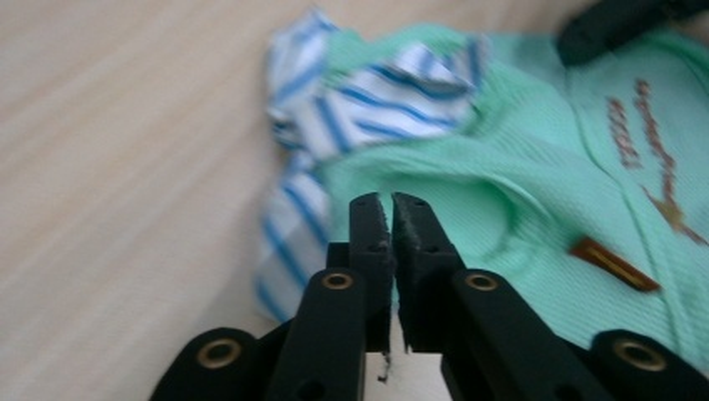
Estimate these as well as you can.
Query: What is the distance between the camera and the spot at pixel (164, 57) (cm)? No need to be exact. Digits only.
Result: 17
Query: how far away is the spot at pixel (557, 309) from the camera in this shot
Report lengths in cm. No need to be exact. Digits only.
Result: 13
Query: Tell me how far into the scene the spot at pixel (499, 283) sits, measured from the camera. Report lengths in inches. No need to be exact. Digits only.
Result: 3
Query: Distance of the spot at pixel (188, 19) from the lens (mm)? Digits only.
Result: 177
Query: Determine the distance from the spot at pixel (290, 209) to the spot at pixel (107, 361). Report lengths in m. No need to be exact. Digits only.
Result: 0.08
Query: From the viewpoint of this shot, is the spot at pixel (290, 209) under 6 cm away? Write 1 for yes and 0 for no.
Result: 0
